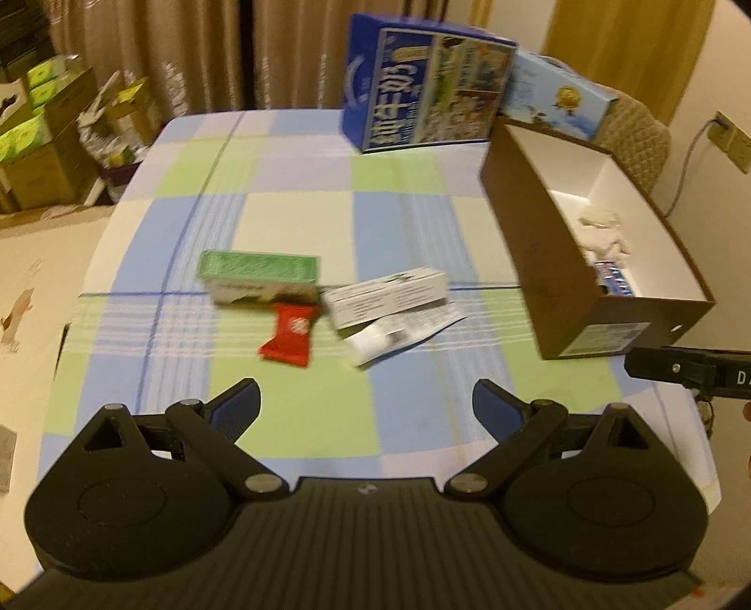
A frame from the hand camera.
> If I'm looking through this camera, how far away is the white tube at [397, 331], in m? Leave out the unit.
0.333
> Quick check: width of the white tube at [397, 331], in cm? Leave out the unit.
3.4
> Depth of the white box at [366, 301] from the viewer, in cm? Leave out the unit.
32.9
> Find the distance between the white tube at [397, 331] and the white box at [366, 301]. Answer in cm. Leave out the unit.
4.1
